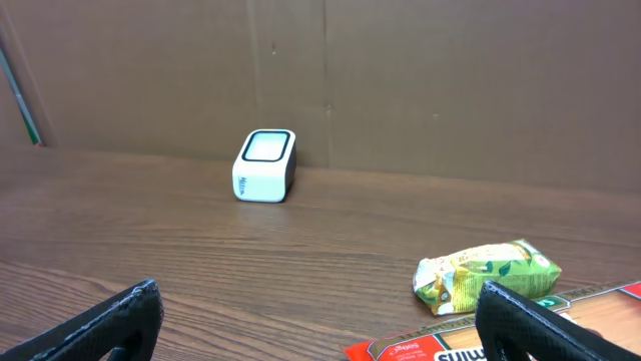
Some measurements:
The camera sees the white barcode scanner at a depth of 52.0 cm.
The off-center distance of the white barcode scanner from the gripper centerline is 8.8 cm left.
